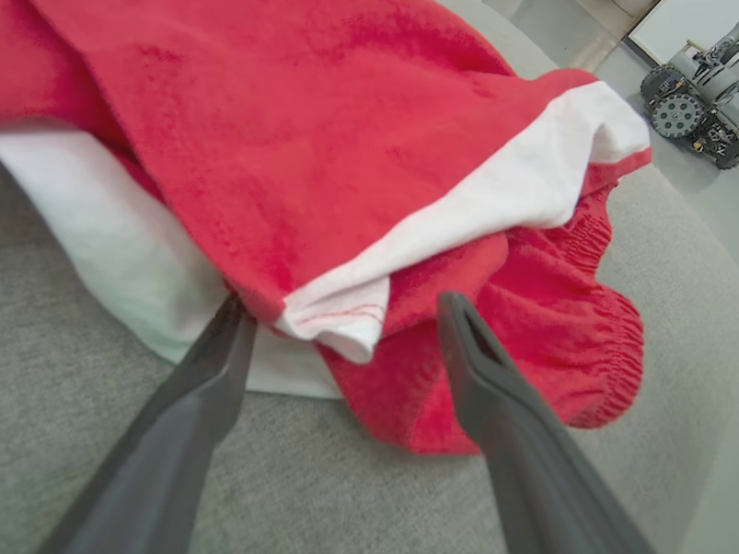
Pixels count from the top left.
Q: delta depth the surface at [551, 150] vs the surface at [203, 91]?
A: That's about 2.7 in.
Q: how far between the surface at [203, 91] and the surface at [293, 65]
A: Around 1.8 in, point to point.
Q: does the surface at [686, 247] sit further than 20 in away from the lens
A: Nope
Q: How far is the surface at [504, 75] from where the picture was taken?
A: It's roughly 8.3 in from the lens.
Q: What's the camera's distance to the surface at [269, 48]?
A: Somewhere near 5.1 in.
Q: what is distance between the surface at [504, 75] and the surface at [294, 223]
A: Around 6.1 in.
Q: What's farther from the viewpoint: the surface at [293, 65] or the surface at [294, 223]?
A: It would be the surface at [293, 65].
